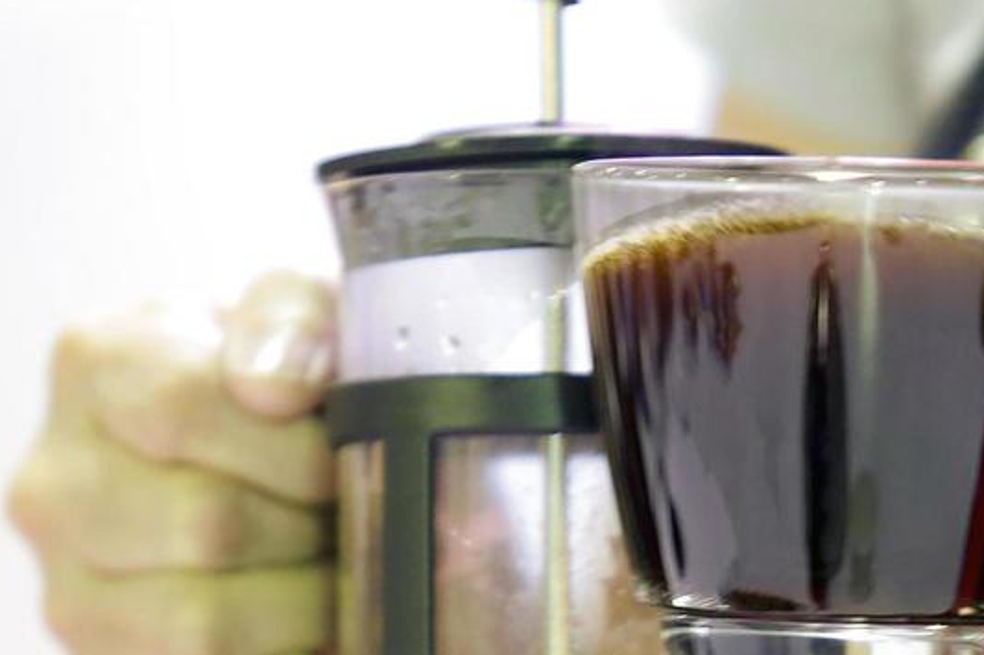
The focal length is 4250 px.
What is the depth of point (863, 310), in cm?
73.5
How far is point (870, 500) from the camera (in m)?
0.746
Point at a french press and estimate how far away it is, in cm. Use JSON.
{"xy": [538, 565], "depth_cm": 80.9}
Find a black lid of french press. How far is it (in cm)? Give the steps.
Position in the image: (519, 150)
Edge pixels: (316, 170), (778, 150)
Apparent size = √((778 − 316)² + (170 − 150)²) = 462 px
Physical size ≈ 8.6 cm
Depth = focal length × physical size / apparent size = 4250 × 8.6 / 462 = 79.1 cm
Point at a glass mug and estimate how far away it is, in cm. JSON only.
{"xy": [852, 401], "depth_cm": 74.1}
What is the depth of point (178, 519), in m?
0.917
